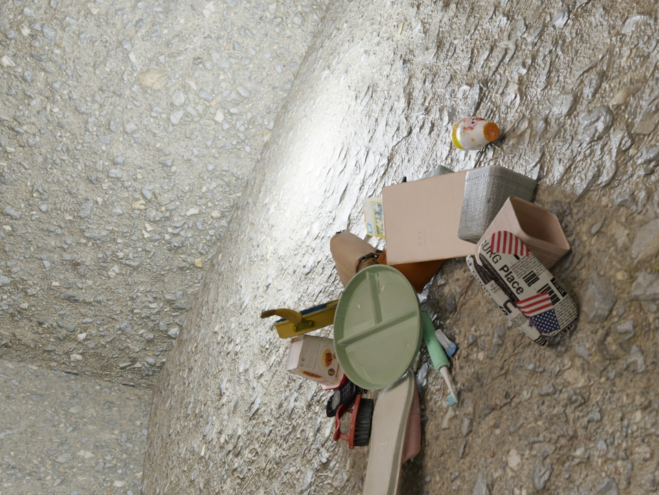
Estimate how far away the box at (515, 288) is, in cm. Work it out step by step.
Edges: (483, 236), (565, 333)
Physical size parallel to the image plane ≈ 17.2 cm
Size in pixels = √((565 - 483)² + (333 - 236)²) = 127 px
Focal length ≈ 630 px
Depth = focal length · physical size / size in pixels = 630 · 17.2 / 127 = 85.3 cm
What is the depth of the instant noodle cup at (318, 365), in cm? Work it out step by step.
Edges: (286, 369), (342, 369)
Physical size parallel to the image plane ≈ 12.5 cm
Size in pixels = 342 - 286 = 56 px
Depth = focal length · physical size / size in pixels = 630 · 12.5 / 56 = 140.6 cm
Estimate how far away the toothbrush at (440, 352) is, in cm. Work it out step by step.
Edges: (422, 311), (457, 403)
Physical size parallel to the image plane ≈ 16.8 cm
Size in pixels = √((457 - 422)² + (403 - 311)²) = 98 px
Depth = focal length · physical size / size in pixels = 630 · 16.8 / 98 = 108.0 cm
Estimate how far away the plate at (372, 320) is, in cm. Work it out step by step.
Edges: (377, 264), (377, 390)
Physical size parallel to the image plane ≈ 23.2 cm
Size in pixels = 390 - 264 = 126 px
Depth = focal length · physical size / size in pixels = 630 · 23.2 / 126 = 116.0 cm
